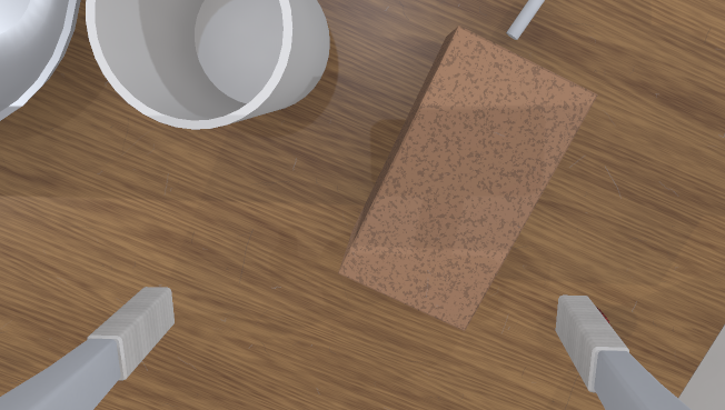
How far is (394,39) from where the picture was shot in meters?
0.24

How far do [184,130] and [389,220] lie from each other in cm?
12.5

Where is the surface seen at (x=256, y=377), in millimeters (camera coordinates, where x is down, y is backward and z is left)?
(96, -295, 59)

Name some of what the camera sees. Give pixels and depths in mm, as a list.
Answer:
- box (463, 177): 196 mm
- mug (201, 23): 244 mm

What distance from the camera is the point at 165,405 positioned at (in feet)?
1.00

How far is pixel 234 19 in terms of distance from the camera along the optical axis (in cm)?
24.2

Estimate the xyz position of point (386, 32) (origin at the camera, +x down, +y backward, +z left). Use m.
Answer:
(-0.083, -0.242, -0.012)

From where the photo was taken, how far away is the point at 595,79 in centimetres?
24.0

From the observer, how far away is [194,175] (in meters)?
0.27

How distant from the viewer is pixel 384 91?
0.25 meters

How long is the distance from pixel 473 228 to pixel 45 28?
221 mm

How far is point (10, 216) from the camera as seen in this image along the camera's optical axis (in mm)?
281

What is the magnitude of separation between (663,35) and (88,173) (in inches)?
11.56

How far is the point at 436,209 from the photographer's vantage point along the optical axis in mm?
200
